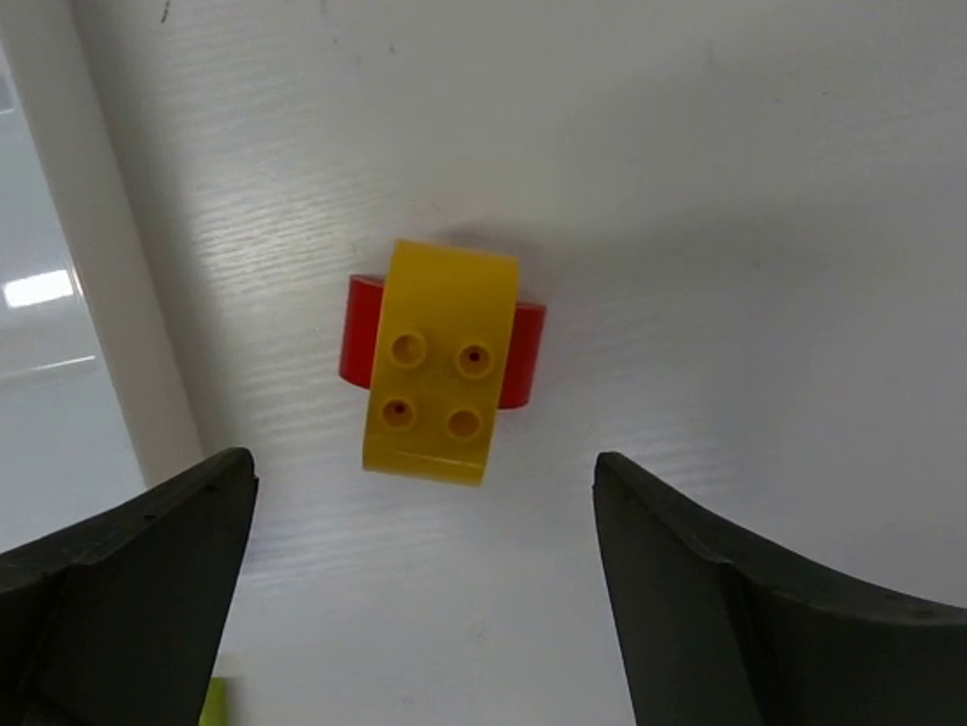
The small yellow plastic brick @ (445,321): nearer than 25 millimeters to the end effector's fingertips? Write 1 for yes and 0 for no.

0

